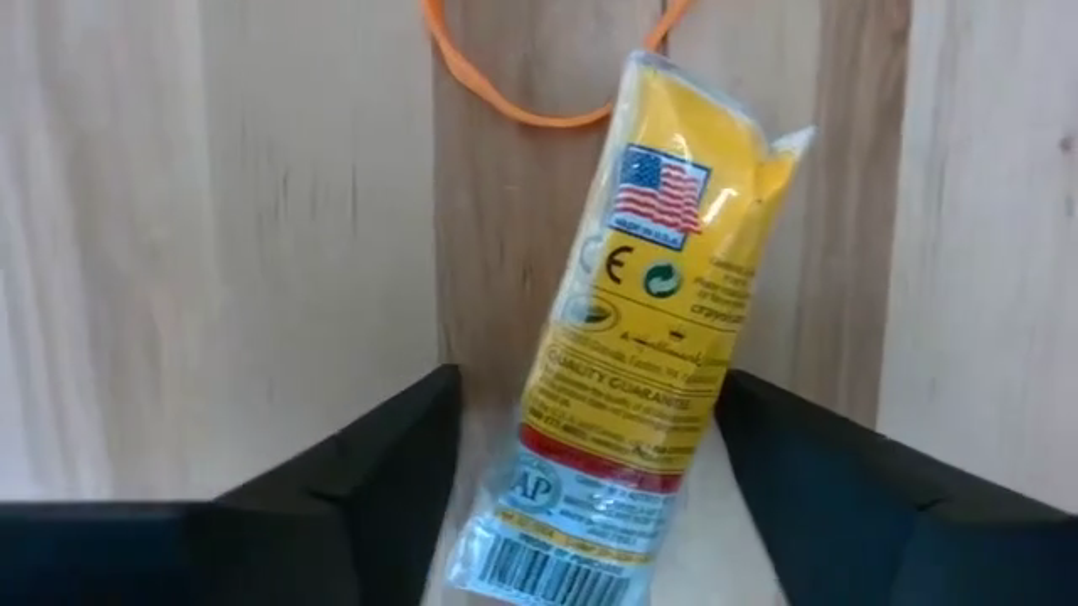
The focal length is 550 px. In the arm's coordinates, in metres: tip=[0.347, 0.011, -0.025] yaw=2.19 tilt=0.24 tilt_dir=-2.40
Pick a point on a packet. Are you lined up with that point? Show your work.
Packet: at (649, 320)
Going straight down, the gripper lands at: (592, 402)
Gap right in the image ≈ 0.008 m
Gap up in the image ≈ 0.020 m
Image right, in the arm's axes = (cos(yaw), sin(yaw)) = (cos(2.19), sin(2.19)) = (-0.580, 0.814)
Image up, in the arm's axes = (-sin(yaw), cos(yaw)) = (-0.814, -0.580)
Move = gap right * image right + gap up * image up = 0.008 * (-0.580, 0.814) + 0.020 * (-0.814, -0.580) = (-0.021, -0.005) m
New position = tip + move = (0.347, 0.011) + (-0.021, -0.005) = (0.326, 0.006) m
Length of the move = sqrt((-0.021)^2 + (-0.005)^2) = 0.022 m
Lined up (within 0.02 m)? 0.022 >= 0.02, so no
